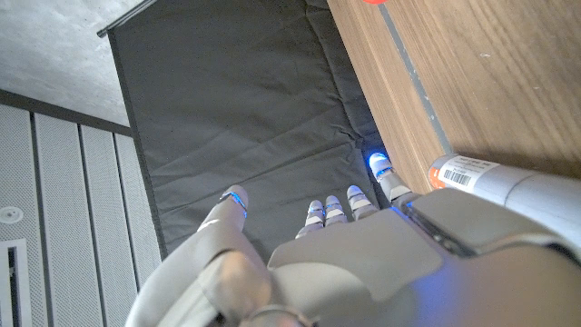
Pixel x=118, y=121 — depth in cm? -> 148 cm
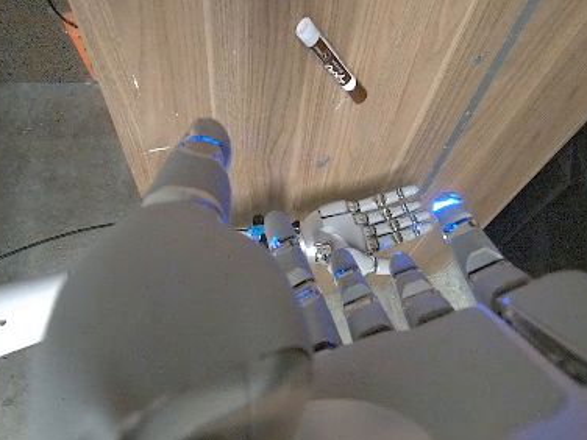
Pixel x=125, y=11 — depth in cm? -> 32 cm
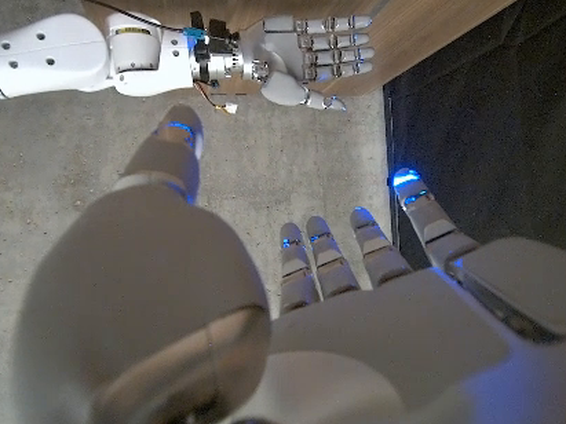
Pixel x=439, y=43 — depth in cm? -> 72 cm
